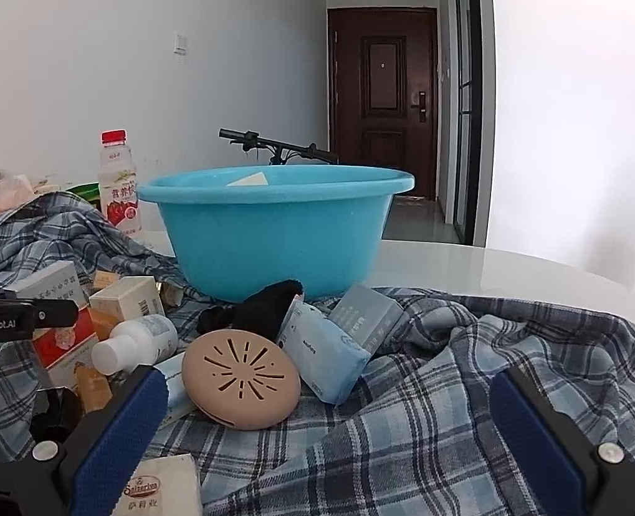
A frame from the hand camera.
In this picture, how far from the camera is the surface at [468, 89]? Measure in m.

2.420 meters

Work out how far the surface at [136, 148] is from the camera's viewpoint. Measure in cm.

118.2 centimeters

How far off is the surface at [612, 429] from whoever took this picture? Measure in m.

0.156 meters

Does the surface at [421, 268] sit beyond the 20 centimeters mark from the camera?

yes

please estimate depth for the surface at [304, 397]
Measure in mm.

254 millimeters

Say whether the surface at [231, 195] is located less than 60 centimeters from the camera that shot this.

yes

